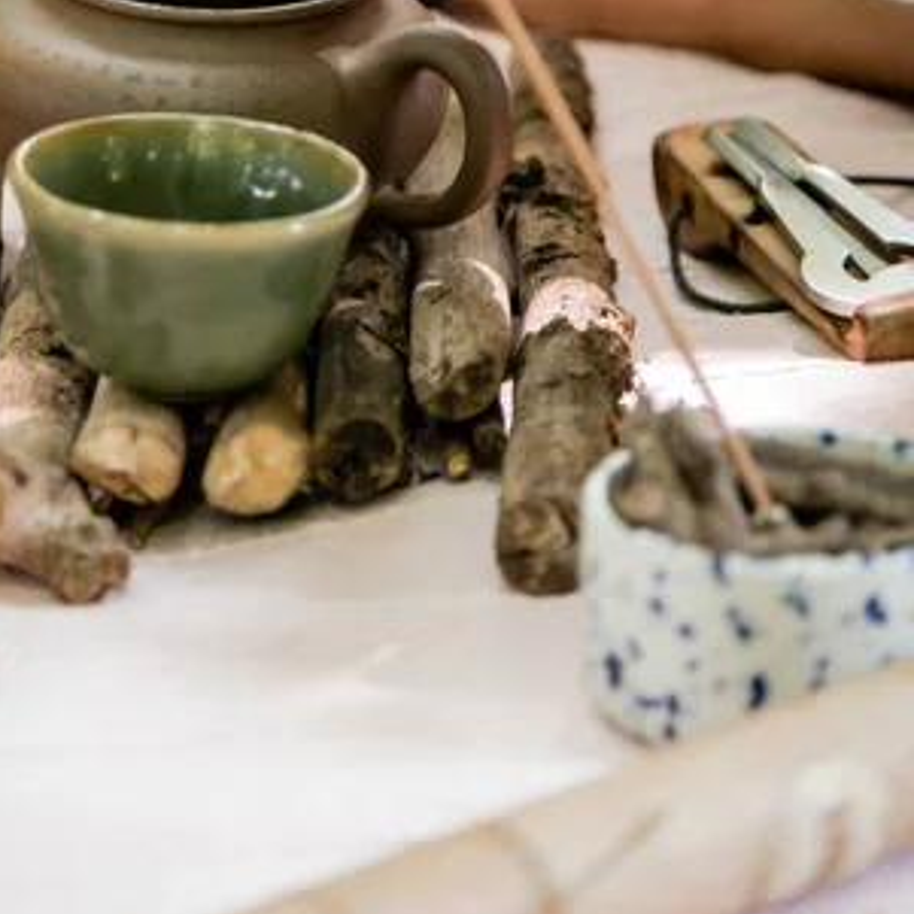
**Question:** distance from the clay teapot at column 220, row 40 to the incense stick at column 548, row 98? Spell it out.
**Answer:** Twelve centimetres.

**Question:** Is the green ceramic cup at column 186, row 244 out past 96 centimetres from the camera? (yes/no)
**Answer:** No.

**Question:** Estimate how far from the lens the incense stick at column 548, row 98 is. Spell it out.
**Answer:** Seventy centimetres.

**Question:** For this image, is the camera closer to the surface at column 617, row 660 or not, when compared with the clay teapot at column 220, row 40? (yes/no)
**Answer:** Yes.

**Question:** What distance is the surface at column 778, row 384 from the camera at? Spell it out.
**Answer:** Eighty-two centimetres.

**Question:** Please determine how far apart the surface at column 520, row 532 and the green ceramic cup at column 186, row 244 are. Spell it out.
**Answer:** Nine centimetres.

